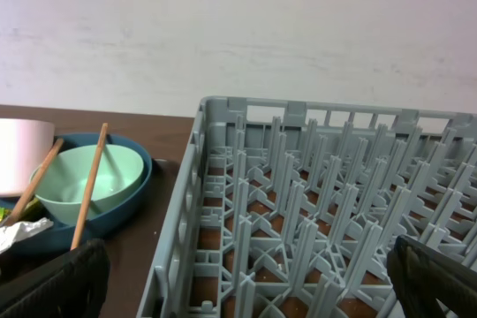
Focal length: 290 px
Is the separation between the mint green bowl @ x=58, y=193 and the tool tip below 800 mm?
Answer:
Yes
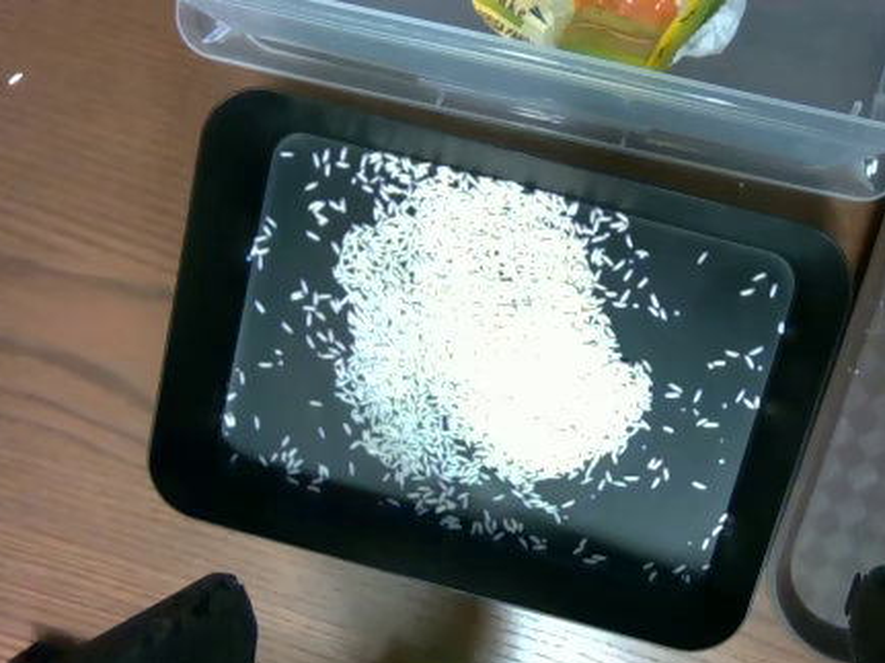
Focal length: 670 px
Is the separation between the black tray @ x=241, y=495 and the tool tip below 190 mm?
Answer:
No
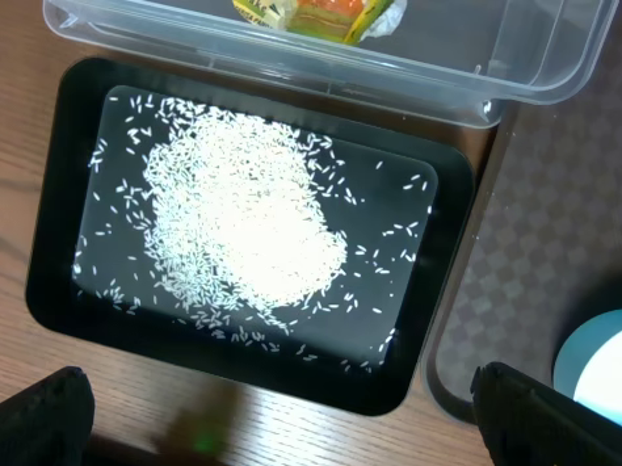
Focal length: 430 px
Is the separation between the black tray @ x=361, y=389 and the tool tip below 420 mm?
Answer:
Yes
